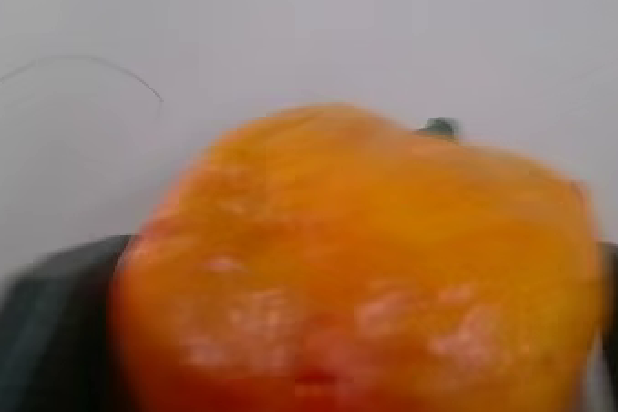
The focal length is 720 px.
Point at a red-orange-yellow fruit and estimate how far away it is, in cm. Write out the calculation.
Location: (358, 301)
Opposite edges: (130, 388), (575, 388)
Apparent span = 575 - 130 = 445 px
Real span ≈ 4.5 cm
Distance = focal length · real span / apparent span = 720 · 4.5 / 445 = 7.3 cm
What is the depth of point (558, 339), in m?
0.071
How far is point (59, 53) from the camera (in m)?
0.162
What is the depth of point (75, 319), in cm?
7.3
